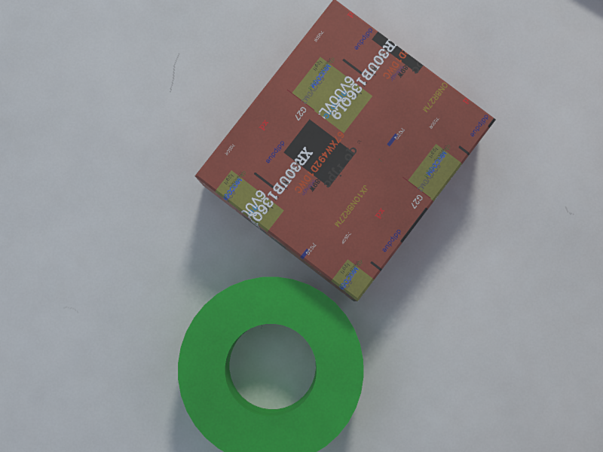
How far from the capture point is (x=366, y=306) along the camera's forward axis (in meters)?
0.318

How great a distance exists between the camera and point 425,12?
0.327 m

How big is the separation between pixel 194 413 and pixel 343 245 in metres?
0.078

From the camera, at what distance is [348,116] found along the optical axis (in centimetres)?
29.6

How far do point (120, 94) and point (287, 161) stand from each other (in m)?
0.076

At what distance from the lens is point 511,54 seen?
326 millimetres

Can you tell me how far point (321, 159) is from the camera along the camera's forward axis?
0.295 metres

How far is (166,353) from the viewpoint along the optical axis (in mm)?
317

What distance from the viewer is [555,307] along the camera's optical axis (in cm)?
31.8

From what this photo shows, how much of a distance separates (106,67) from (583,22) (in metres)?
0.183

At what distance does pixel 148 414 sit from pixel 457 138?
151 mm

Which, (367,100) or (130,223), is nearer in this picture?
(367,100)

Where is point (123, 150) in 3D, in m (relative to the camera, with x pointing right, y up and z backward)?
(-0.067, 0.029, -0.323)

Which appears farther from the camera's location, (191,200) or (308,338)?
(191,200)

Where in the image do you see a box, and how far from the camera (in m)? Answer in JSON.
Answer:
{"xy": [344, 150], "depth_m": 0.295}

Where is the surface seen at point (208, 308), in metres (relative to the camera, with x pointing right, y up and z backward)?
(-0.033, -0.029, -0.299)

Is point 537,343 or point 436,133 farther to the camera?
point 537,343

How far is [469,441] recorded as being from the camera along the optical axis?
31.4cm
